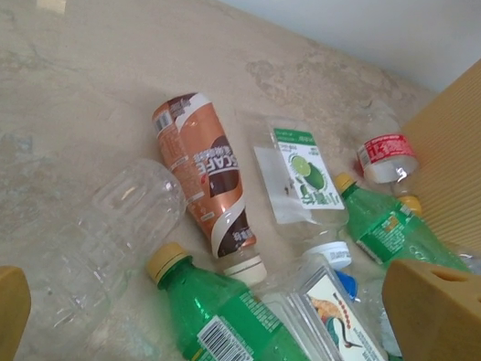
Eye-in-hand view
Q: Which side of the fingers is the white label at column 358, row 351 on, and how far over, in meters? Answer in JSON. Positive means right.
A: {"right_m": 0.104}
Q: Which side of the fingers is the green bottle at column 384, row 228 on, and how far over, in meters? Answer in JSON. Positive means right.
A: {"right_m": 0.180}
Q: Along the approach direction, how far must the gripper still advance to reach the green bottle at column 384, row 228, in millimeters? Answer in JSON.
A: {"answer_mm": 211}
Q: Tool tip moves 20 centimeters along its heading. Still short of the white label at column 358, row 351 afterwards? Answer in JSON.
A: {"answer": false}
